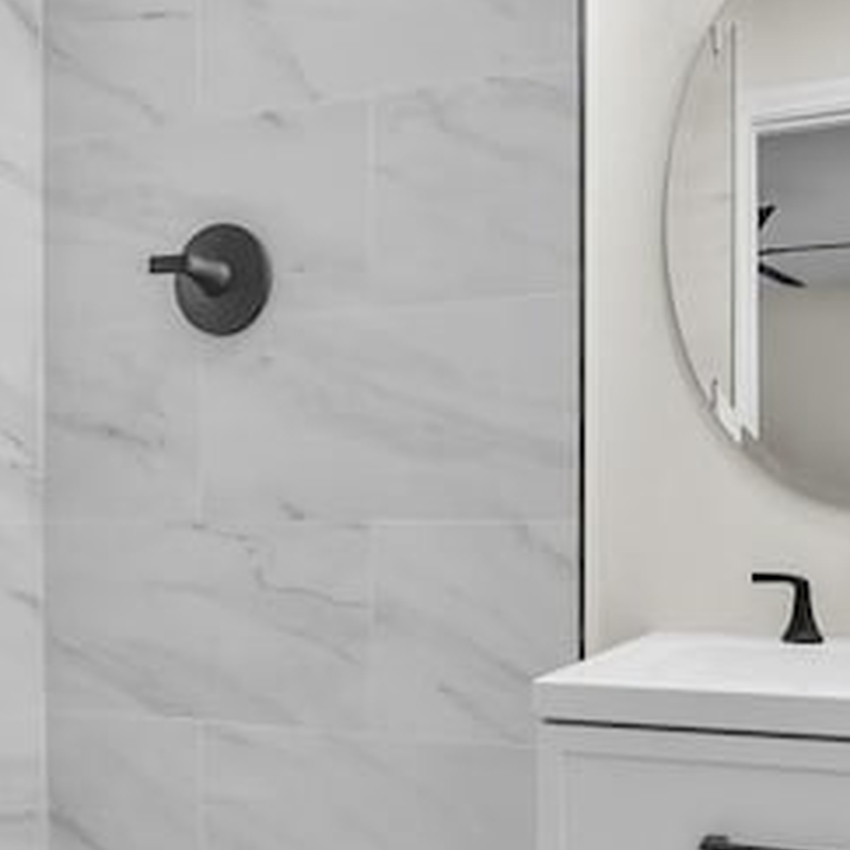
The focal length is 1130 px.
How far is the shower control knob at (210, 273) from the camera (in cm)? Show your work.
Edge pixels: (174, 304), (267, 252)
True size ≈ 15.4 cm
Size in the image = sqrt((267 - 174)^2 + (304 - 252)^2) = 107 px
Distance = focal length * true size / size in the image = 1130 * 15.4 / 107 = 162.6 cm
